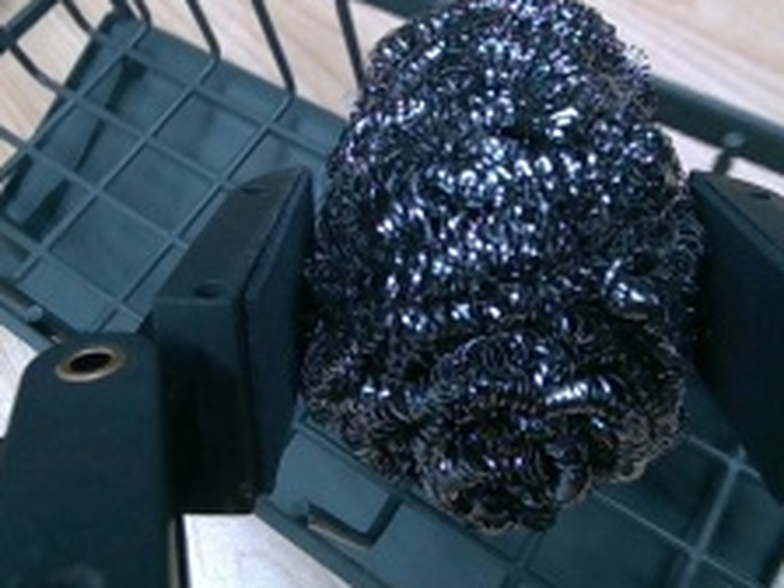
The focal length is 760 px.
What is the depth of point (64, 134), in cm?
22.0
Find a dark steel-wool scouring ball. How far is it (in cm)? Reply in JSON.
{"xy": [505, 246], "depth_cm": 7.5}
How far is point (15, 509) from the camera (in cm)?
5.1
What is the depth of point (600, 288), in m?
0.08
